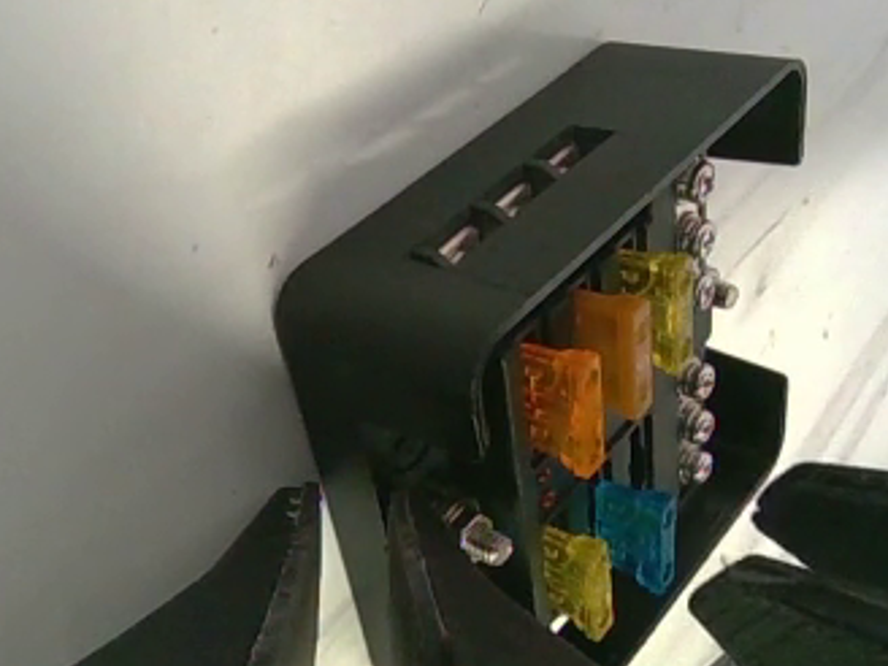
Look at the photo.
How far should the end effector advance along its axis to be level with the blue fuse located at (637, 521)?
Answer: 0.008 m.
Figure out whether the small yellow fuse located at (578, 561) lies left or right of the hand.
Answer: Right.
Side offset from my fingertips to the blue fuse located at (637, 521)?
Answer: Right: 0.052 m.
